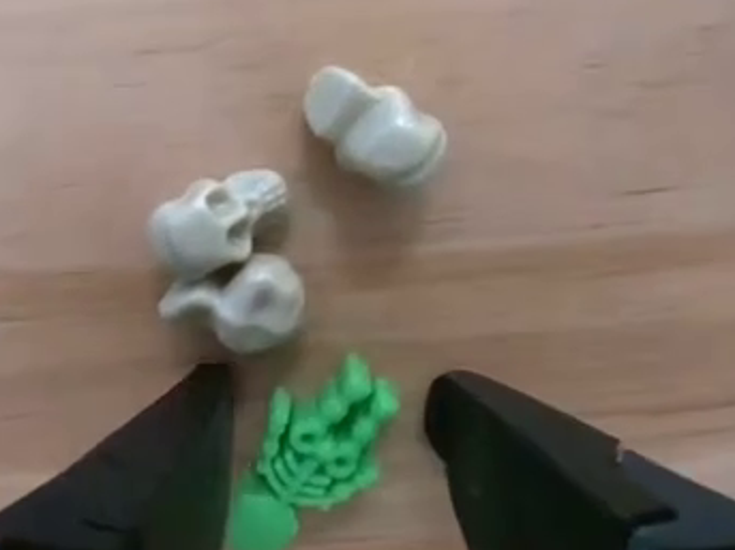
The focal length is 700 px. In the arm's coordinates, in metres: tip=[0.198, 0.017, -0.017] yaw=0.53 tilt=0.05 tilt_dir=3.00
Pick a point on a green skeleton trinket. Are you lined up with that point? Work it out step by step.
Green skeleton trinket: at (316, 450)
Spot straight below the gripper: (348, 386)
Error right in the image ≈ -0.005 m
Error up in the image ≈ -0.005 m
Image right, in the arm's axes = (cos(yaw), sin(yaw)) = (cos(0.53), sin(0.53)) = (0.863, 0.506)
Image up, in the arm's axes = (-sin(yaw), cos(yaw)) = (-0.506, 0.863)
Move = error right × image right + error up × image up = -0.005 × (0.863, 0.506) + (-0.005) × (-0.506, 0.863) = (-0.002, -0.007) m
New position = tip + move = (0.198, 0.017) + (-0.002, -0.007) = (0.196, 0.010) m
Length of the move = √((-0.002)² + (-0.007)²) = 0.007 m
Lined up (within 0.02 m)? 0.007 < 0.02, so yes
